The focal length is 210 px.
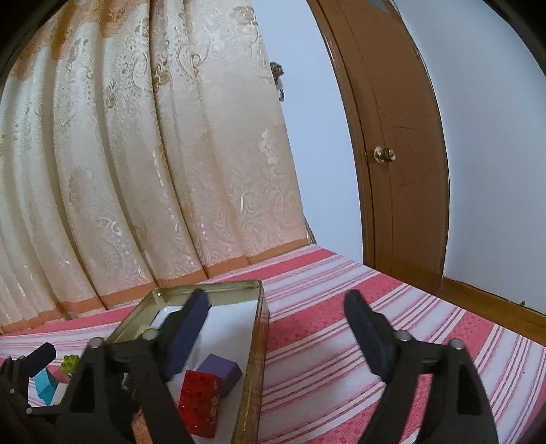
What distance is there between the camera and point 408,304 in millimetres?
238

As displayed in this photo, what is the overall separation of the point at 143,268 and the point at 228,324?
9.29 inches

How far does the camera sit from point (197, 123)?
0.32 meters

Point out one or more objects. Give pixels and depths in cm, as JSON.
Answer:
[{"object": "red brick", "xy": [200, 400], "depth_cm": 12.8}]

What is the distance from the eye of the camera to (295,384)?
17.1 cm

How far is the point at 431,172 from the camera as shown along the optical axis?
80.7 cm

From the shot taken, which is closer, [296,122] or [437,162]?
[296,122]

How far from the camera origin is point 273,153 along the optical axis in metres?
0.41

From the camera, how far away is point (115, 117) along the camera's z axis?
291 mm

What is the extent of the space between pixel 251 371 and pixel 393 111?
3.023ft

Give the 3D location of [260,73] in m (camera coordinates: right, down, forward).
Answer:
(-0.030, -0.334, 0.339)

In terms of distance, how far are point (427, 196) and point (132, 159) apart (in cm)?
113.7

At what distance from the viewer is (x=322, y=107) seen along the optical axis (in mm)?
521

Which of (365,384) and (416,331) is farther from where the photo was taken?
(416,331)

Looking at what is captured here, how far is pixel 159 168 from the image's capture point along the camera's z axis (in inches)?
12.90

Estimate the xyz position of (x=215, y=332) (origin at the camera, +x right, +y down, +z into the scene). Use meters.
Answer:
(-0.081, 0.132, 0.256)

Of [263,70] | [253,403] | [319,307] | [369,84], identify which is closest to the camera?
[253,403]

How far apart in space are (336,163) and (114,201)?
0.57 metres
